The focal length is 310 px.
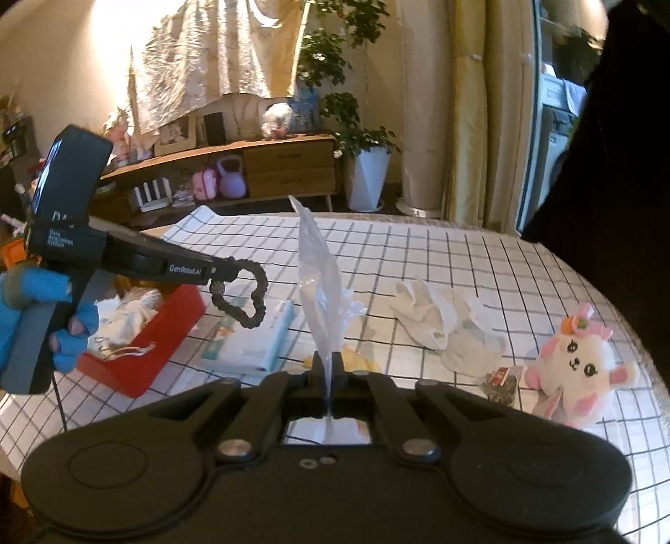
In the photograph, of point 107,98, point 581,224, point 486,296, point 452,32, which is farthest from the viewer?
point 107,98

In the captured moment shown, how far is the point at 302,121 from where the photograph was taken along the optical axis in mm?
1747

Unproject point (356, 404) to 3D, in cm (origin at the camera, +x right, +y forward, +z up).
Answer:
(0.8, 9.2, -3.7)

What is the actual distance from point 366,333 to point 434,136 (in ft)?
4.96

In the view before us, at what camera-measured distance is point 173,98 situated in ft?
5.02

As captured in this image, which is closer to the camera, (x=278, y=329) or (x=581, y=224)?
(x=278, y=329)

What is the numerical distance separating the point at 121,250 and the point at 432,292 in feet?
1.01

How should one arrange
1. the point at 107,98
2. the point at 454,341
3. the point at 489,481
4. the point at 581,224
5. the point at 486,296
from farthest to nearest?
the point at 107,98 > the point at 581,224 > the point at 486,296 > the point at 454,341 > the point at 489,481

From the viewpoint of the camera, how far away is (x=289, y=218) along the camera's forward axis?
26.77 inches

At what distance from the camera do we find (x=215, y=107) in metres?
1.69

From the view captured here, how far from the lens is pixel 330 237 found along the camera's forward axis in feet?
1.97

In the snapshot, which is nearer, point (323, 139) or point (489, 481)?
point (489, 481)

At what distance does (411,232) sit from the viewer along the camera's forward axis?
0.60 metres

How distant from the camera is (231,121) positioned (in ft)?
5.84

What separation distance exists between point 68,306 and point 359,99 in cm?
187.3

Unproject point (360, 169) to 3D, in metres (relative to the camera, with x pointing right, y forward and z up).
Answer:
(0.173, 1.680, 0.668)

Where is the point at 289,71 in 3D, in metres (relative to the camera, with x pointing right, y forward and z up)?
(-0.236, 1.507, 1.273)

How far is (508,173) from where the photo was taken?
1344 mm

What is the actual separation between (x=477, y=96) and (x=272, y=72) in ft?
3.87

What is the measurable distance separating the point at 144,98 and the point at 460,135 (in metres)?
1.93

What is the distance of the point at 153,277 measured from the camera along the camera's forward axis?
0.588 ft

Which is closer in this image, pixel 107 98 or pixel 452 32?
pixel 452 32

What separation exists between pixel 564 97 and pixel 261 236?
5.735ft
